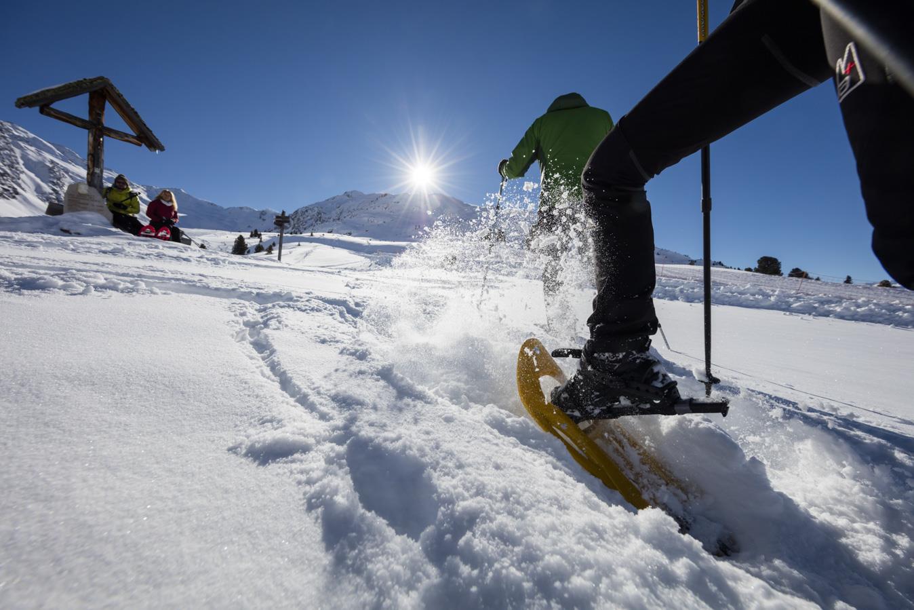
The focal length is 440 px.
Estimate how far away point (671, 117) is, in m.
1.533
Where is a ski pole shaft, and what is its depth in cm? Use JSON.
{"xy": [491, 239], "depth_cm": 359.4}
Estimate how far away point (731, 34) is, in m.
1.449
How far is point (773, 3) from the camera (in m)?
1.410
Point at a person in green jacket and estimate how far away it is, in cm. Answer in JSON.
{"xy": [559, 176], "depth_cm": 302.6}
